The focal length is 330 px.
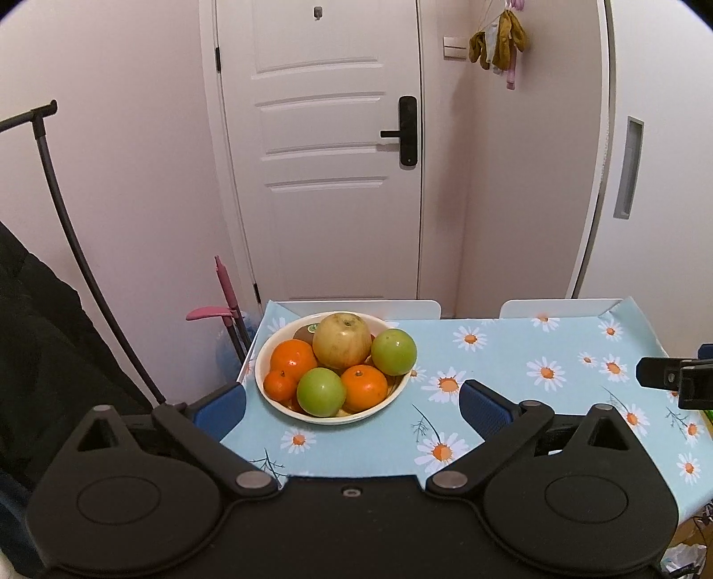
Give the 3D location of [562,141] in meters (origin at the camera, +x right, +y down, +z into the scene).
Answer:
(0.417, -0.331, 0.501)

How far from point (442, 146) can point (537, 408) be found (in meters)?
1.25

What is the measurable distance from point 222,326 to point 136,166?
30.04 inches

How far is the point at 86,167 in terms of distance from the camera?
519mm

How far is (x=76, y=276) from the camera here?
1.744ft

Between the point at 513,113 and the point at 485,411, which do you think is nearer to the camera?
the point at 485,411

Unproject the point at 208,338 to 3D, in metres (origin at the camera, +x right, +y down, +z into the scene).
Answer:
(-0.551, 0.115, 1.186)

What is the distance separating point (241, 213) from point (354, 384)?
3.873ft

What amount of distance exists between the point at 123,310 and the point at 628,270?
1.19 m

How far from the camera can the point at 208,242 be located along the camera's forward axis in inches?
46.57

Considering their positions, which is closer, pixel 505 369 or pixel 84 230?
pixel 505 369

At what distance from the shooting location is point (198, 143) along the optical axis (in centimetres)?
102.6

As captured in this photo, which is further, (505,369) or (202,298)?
(202,298)

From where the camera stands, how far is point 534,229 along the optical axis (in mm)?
692

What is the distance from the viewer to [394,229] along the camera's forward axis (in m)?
1.34

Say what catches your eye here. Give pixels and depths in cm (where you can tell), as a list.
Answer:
- kiwi (305, 332)
- cream bowl (285, 405): 37.3 cm
- white door (321, 134): 113.1 cm
- yellow apple (342, 339): 38.1 cm

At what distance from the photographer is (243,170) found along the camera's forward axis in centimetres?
121.7

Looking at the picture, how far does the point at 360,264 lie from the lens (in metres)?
1.45
